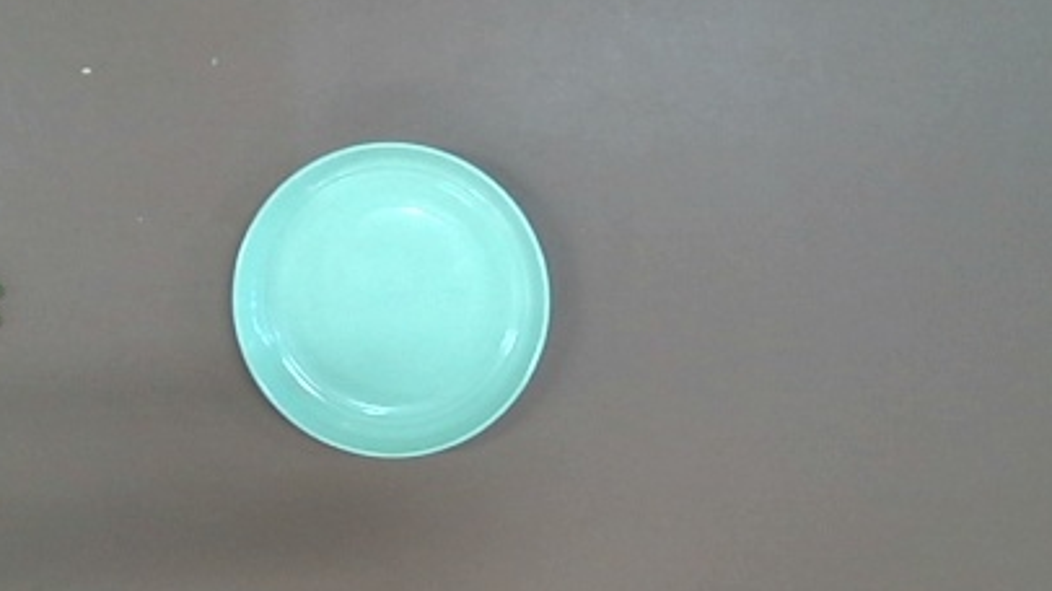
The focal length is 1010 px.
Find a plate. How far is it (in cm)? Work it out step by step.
Location: (395, 301)
Opposite edges: (234, 300), (548, 300)
Span in the image = 548 − 234 = 314 px
Actual span ≈ 19.8 cm
Depth = focal length × actual span ÷ span in the image = 1010 × 19.8 ÷ 314 = 63.7 cm
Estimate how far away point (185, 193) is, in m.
0.644
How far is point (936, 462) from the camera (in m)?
0.663
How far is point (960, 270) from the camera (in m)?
0.639
